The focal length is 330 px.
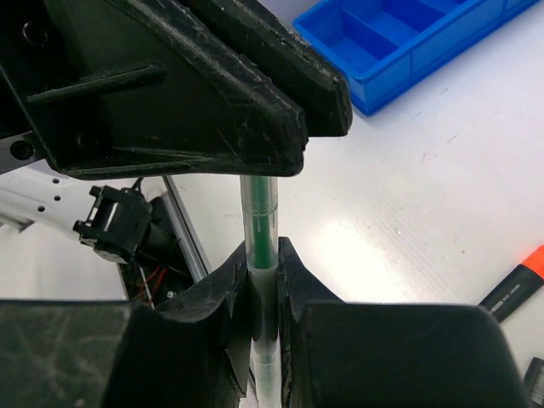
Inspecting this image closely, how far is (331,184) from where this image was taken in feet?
1.576

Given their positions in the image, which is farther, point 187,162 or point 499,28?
point 499,28

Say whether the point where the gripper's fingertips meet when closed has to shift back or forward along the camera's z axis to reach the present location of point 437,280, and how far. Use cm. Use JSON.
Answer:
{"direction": "forward", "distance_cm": 22.6}

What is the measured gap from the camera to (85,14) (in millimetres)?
79

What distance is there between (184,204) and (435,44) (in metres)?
0.450

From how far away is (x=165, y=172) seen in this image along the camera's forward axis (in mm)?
86

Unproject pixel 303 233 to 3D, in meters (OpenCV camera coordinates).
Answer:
(0.032, 0.044, 0.459)

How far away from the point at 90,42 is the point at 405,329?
0.312 feet

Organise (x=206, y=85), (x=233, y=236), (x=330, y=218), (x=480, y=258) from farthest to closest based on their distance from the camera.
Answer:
(x=233, y=236) → (x=330, y=218) → (x=480, y=258) → (x=206, y=85)

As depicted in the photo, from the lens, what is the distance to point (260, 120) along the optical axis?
6.4cm

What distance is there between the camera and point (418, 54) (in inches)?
18.14

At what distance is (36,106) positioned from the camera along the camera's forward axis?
0.091m

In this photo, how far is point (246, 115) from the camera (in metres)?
0.065

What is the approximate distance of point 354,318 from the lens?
0.033 meters

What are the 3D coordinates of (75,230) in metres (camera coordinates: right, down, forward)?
(-0.233, 0.033, 0.377)

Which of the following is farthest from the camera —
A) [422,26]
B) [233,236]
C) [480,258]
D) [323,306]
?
[422,26]

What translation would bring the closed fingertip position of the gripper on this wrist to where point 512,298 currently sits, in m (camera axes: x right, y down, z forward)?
(0.241, 0.079, 0.183)

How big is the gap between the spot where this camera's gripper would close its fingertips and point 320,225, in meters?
0.313

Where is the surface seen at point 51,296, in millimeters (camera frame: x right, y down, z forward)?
(-385, 160, 557)

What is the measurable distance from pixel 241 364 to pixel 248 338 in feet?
0.059

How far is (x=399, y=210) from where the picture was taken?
0.428m

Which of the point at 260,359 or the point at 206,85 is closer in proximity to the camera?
the point at 206,85

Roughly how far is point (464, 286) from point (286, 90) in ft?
1.216

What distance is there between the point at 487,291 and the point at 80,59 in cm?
40.6

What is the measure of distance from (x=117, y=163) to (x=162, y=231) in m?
0.420

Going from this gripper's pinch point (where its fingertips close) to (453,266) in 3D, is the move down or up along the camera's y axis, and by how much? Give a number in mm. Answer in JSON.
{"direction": "down", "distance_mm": 55}

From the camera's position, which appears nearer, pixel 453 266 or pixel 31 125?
pixel 31 125
